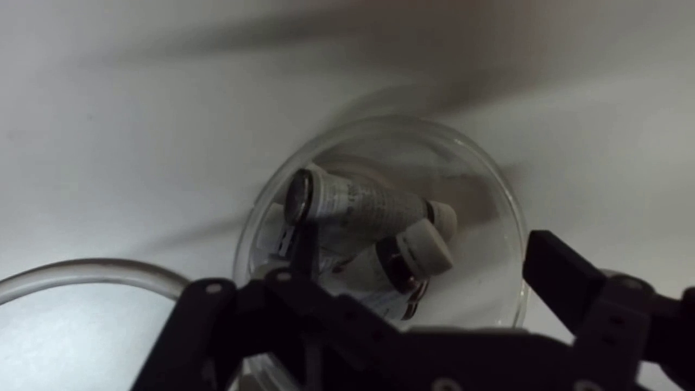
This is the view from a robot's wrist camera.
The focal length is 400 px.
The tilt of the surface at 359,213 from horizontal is 15 degrees.
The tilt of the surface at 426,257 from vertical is 60 degrees.
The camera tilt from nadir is 20 degrees.
